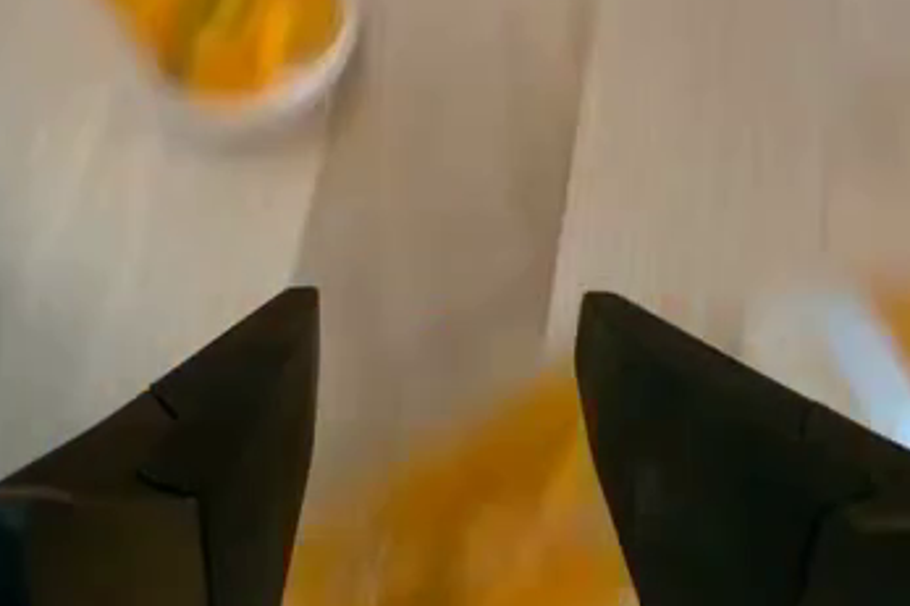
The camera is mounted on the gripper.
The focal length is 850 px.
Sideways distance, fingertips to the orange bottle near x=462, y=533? Seen from the wrist camera, the orange bottle near x=462, y=533 is offset from the fingertips by 0.4 centimeters to the right.
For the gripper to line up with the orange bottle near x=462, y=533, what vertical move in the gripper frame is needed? From the hand camera's perspective, the orange bottle near x=462, y=533 is offset from the gripper centerline by 4.6 centimeters down.
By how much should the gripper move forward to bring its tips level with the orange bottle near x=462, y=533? The gripper's remaining advance to be level with the orange bottle near x=462, y=533 is 1.5 centimeters.
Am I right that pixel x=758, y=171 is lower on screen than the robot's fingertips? No.
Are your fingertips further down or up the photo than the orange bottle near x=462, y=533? The fingertips are further up in the photo.
